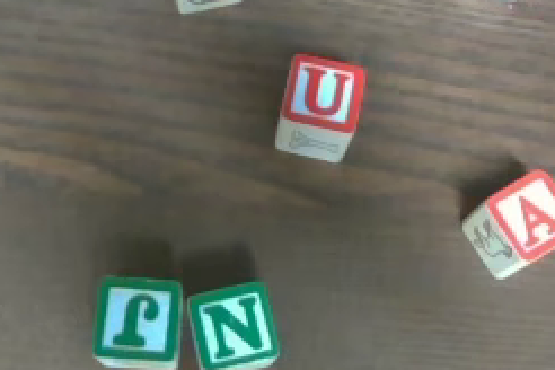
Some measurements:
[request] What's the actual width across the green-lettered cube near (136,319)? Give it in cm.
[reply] 2.9 cm
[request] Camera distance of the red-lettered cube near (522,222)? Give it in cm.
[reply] 28.6 cm
